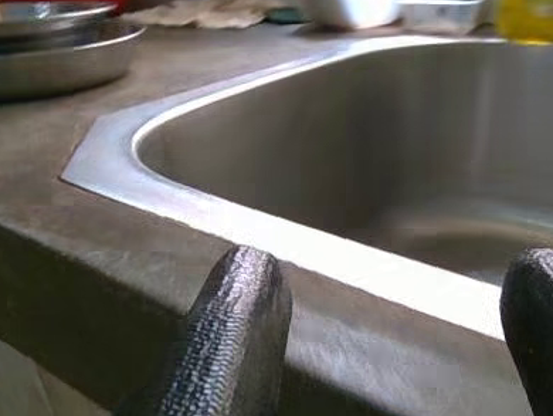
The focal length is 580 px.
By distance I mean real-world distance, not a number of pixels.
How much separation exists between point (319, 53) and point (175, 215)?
33.7 centimetres

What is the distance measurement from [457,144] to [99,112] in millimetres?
354

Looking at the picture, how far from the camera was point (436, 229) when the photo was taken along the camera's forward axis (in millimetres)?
581

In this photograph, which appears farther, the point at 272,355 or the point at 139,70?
the point at 139,70

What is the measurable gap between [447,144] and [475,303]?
442mm

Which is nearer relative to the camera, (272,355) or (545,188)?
(272,355)

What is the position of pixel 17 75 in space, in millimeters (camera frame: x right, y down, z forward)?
(-163, -83, 390)

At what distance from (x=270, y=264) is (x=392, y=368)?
0.178 feet

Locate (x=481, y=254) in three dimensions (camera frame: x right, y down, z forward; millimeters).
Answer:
(203, 47, 554)

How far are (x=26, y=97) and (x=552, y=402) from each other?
398 millimetres

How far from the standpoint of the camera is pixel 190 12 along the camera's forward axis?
768 mm

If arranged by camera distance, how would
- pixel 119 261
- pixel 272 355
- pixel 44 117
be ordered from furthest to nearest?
pixel 44 117, pixel 119 261, pixel 272 355

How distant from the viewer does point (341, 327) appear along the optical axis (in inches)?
5.90

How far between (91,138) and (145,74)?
0.165m

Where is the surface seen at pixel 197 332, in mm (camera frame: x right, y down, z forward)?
(-10, 15, 72)

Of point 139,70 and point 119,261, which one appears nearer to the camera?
point 119,261

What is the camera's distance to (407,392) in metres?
0.125

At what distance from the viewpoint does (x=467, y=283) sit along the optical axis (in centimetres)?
16.4

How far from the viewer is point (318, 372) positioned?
13.5 centimetres

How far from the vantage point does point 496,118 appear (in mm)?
557

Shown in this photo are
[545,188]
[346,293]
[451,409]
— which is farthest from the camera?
[545,188]

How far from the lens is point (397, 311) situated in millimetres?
154

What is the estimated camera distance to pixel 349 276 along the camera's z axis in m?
0.173
